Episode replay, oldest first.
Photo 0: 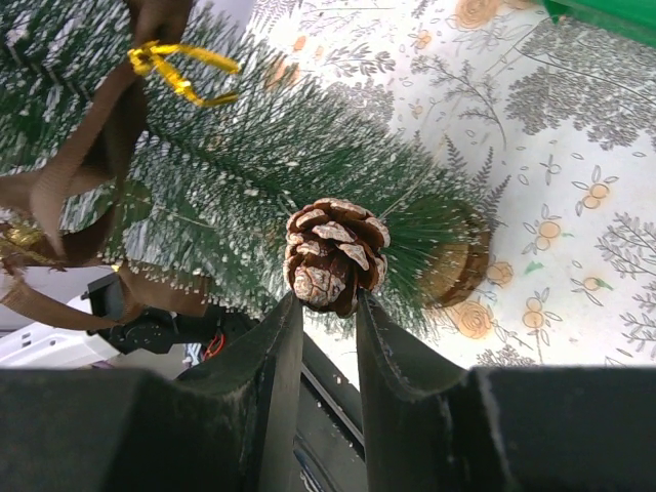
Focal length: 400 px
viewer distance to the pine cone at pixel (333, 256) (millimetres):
132
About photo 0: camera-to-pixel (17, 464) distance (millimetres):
29
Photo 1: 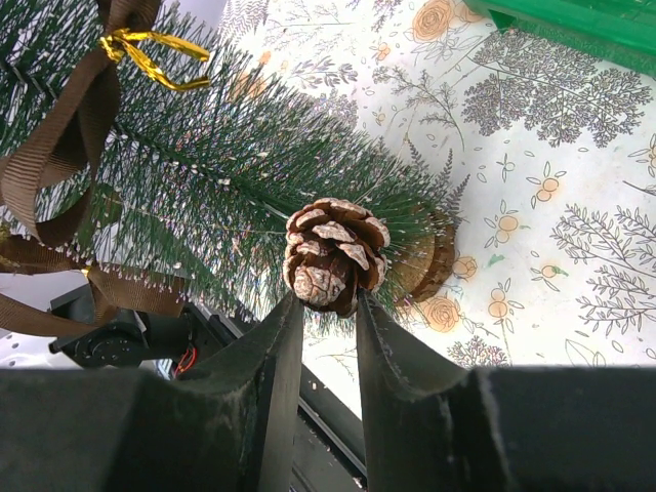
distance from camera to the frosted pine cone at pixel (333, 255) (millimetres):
132
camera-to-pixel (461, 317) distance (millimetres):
295
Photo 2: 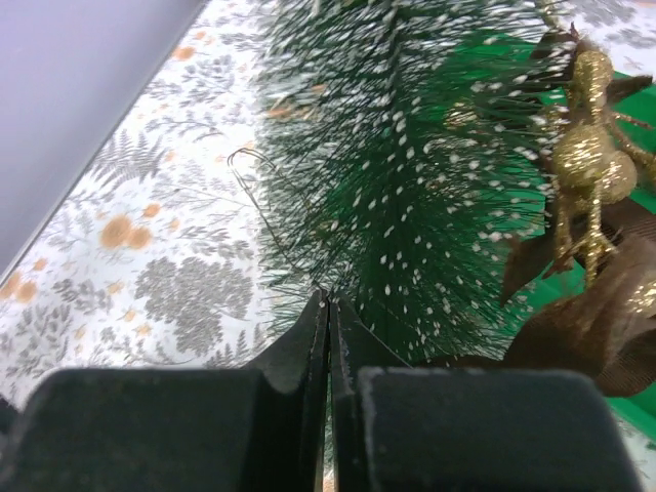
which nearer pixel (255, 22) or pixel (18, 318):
pixel (18, 318)
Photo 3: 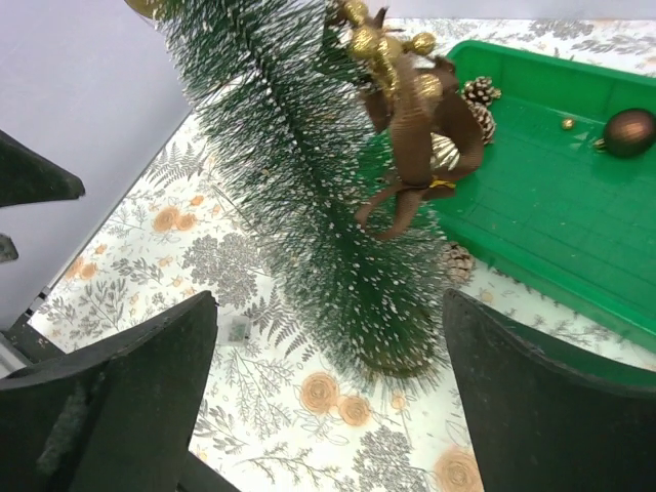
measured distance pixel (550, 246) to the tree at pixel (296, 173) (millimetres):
306
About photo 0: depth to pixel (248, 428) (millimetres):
53
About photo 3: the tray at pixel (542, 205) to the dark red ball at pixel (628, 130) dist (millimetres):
105
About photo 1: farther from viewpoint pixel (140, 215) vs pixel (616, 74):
pixel (616, 74)
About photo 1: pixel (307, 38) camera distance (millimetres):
455
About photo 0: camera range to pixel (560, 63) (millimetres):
276
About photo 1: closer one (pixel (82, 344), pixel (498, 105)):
pixel (498, 105)
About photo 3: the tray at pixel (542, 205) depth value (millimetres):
425
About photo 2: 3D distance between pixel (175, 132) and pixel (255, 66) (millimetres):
144
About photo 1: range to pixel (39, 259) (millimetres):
170
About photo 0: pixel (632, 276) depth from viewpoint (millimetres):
233
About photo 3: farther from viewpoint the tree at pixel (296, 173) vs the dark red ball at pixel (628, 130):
dark red ball
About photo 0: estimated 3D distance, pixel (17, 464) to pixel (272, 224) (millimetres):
141
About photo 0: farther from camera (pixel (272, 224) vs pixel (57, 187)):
pixel (272, 224)
